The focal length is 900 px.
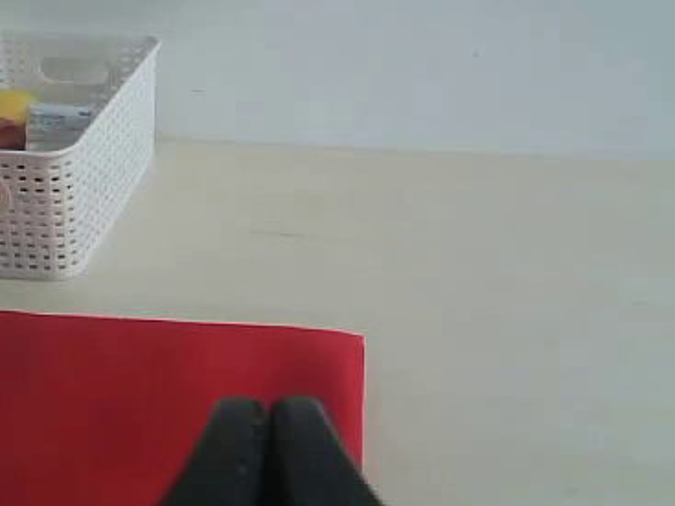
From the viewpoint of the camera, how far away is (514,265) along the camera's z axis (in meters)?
0.577

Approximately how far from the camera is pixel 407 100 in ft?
2.280

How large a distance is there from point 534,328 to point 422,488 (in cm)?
14.4

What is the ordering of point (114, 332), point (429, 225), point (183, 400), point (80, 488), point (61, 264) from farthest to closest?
point (429, 225) > point (61, 264) > point (114, 332) > point (183, 400) > point (80, 488)

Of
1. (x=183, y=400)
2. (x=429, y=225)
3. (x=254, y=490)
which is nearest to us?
(x=254, y=490)

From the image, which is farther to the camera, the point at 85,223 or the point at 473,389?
the point at 85,223

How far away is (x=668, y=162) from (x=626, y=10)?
129 mm

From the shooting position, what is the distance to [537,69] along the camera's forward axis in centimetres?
67.7

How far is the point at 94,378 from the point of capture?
0.441 metres

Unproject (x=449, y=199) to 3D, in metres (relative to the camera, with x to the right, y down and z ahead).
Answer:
(0.079, -0.038, 0.647)

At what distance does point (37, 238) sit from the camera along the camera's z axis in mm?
519

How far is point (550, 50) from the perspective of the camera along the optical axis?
668mm

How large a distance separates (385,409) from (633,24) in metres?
0.361

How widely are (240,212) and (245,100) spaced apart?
0.123m

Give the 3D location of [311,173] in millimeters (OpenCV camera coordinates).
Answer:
(-19, -59, 675)

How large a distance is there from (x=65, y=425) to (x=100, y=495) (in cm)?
4.6

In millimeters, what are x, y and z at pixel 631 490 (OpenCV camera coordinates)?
(129, 104, 421)

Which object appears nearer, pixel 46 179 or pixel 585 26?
pixel 46 179

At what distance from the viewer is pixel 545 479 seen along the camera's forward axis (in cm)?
42.3

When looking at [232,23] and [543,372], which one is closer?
[543,372]

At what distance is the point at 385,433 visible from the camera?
0.442 m

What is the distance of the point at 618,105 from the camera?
69.1cm

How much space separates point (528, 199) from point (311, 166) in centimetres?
15.9
